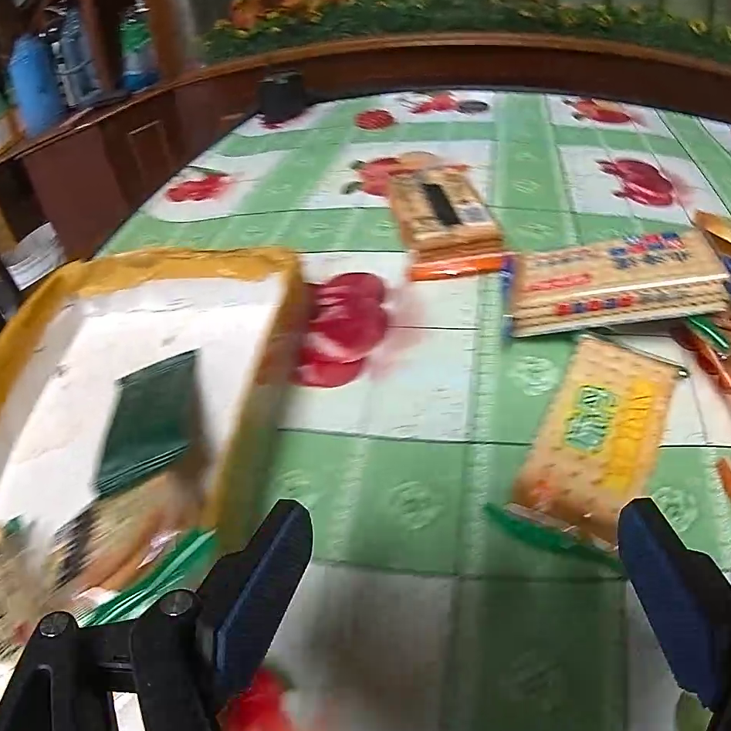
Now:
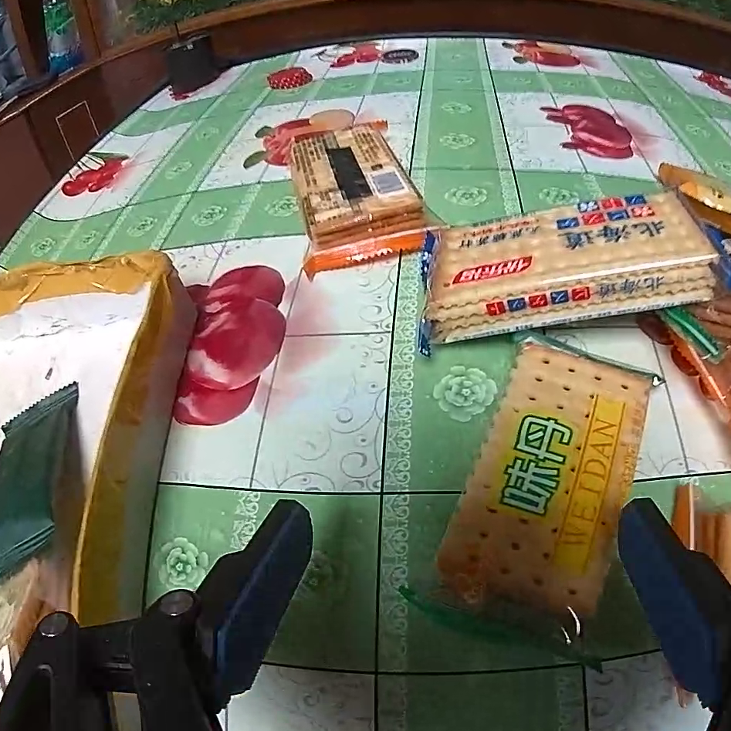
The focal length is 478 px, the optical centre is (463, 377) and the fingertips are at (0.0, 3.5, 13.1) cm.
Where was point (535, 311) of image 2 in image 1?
[591, 314]
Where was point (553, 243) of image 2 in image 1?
[606, 265]
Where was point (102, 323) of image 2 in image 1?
[223, 304]
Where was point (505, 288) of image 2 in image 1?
[570, 295]
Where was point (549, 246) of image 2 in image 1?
[604, 267]
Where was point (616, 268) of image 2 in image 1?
[653, 283]
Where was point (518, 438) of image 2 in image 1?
[576, 400]
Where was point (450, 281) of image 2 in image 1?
[528, 289]
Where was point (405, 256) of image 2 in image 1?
[488, 274]
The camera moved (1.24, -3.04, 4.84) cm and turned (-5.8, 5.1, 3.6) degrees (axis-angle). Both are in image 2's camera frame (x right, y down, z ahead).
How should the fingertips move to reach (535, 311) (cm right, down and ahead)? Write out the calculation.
Same point in image 1: (591, 314)
Lens distortion: small
Without the rotation = (591, 314) rotated by (5.8, -5.1, -3.6) degrees = (543, 259)
Shift in y = 259 - 311 = -52 px
Pixels from centre = 259 - 377 = -118 px
Depth = (focal length · move down - pixels from centre · move ahead) / shift = (478 · (-3.04) - (-118) · 4.84) / (-52) = (-1453.12 - (-571.12)) / (-52) = -882 / (-52) = 17.0 cm
Right of the camera = (x - centre x) · depth / focal length = (535 - 463) · 17.0 / 478 = 2.6 cm
Down from the camera = (y - centre y) · depth / focal length = (311 - 377) · 17.0 / 478 = -2.3 cm
Offset = (right, down, depth) - fingertips = (2.6, -2.3, 17.0) - (0.0, 3.5, 13.1) = (2.6, -5.8, 3.9) cm
Between the fingers? no
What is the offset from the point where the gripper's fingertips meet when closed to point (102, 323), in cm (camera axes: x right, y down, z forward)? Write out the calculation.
Same point in image 1: (223, 304)
Lens distortion: too large to triangulate
Depth by eye ≈ 18.2 cm
Right of the camera ≈ -17.6 cm
Down from the camera ≈ -2.6 cm
Offset = (right, down, depth) - fingertips = (-17.6, -2.6, 18.2) - (0.0, 3.5, 13.1) = (-17.6, -6.1, 5.1) cm
Between the fingers? no
